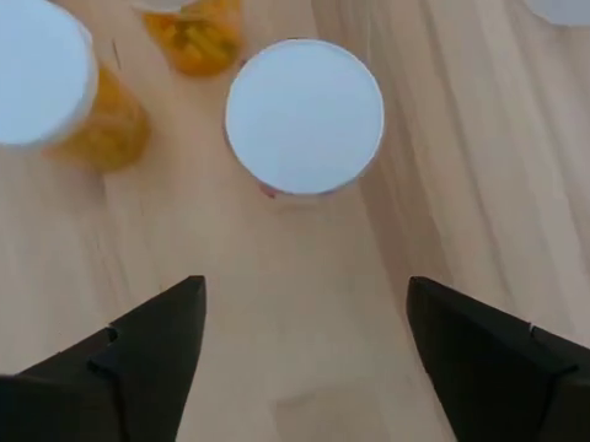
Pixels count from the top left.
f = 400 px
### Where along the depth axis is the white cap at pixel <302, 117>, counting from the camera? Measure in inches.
4.4

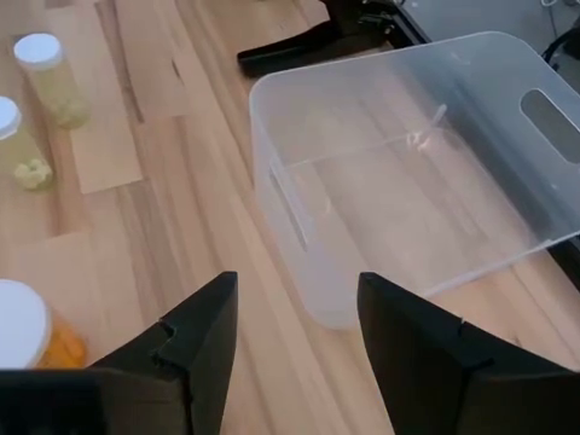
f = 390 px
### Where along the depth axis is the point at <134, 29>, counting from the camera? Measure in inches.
13.3

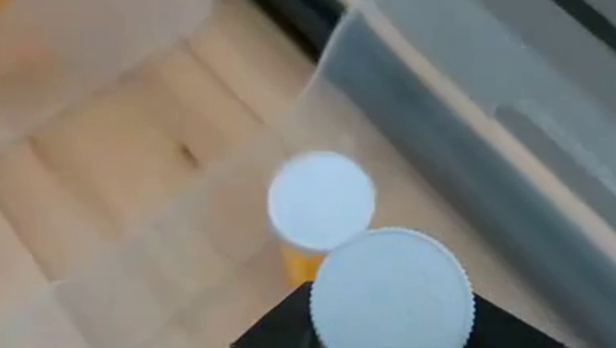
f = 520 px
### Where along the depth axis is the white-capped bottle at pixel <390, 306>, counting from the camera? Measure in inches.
3.2

